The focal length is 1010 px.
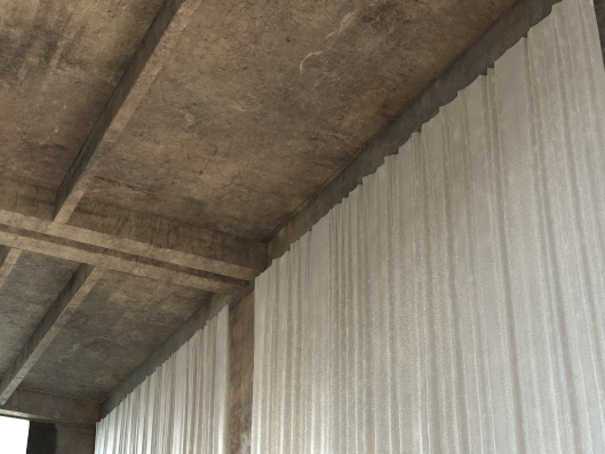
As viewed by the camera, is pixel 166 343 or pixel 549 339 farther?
pixel 166 343

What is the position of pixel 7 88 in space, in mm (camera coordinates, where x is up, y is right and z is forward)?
(1823, -3880, 13147)

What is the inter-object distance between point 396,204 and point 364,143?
170cm

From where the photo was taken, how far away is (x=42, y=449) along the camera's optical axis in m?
23.0

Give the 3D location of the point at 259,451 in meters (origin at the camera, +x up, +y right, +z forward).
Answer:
(-3.34, -0.64, 14.76)

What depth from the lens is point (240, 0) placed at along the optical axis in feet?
38.7

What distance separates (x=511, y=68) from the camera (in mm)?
11382

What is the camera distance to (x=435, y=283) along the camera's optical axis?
461 inches

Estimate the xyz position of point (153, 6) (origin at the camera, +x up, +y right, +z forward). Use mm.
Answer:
(2553, -1735, 11846)

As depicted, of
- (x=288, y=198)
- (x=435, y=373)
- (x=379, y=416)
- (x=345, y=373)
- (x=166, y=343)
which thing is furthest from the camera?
(x=166, y=343)

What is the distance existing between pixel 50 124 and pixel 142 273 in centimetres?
366

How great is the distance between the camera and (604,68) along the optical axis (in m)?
10.2

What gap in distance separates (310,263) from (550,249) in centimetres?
533

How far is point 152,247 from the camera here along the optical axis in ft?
52.0

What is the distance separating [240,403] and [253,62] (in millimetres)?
6043

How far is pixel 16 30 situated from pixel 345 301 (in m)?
5.41

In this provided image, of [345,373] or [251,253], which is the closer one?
[345,373]

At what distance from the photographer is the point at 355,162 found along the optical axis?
14.6 m

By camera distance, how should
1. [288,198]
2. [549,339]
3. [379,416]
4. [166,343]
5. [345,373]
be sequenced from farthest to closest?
[166,343]
[288,198]
[345,373]
[379,416]
[549,339]

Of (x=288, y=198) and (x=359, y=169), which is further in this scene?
(x=288, y=198)

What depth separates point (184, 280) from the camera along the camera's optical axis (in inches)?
664

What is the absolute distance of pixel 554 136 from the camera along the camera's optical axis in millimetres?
10361

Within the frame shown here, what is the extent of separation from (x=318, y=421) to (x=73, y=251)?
518cm
